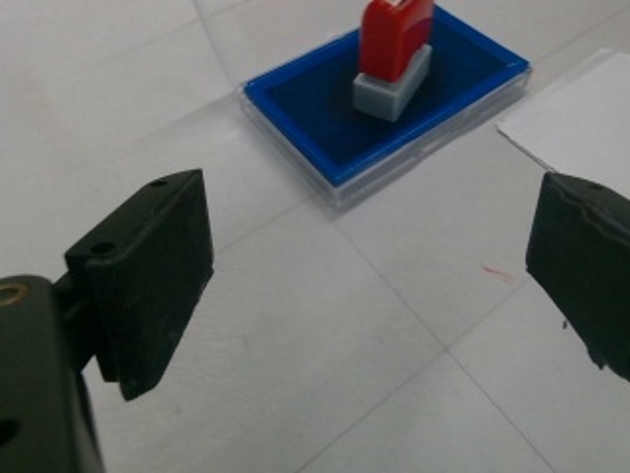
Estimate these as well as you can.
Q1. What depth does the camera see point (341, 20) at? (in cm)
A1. 28.1 cm

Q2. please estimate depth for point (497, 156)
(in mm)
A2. 211 mm

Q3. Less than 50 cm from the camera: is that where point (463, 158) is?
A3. yep

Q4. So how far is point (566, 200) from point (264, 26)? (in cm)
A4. 25.0 cm

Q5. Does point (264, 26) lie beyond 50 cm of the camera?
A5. nope

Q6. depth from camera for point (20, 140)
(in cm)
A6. 23.8 cm

